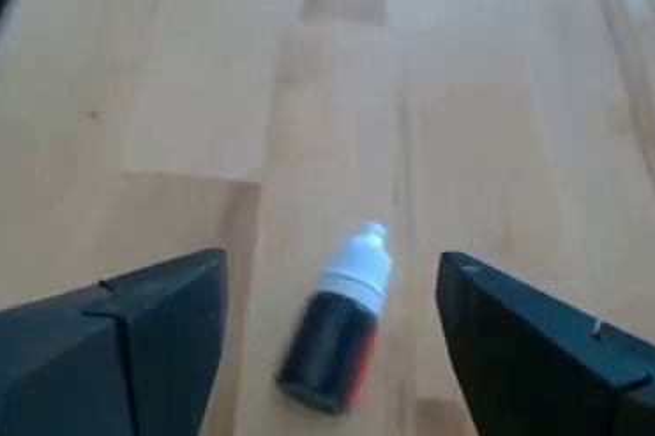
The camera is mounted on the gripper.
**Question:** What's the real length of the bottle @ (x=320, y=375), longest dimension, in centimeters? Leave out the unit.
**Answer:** 5.1

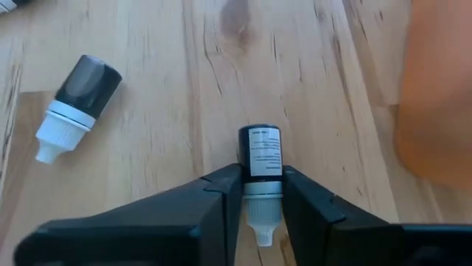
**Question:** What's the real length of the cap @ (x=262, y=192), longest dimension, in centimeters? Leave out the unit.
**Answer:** 2.6

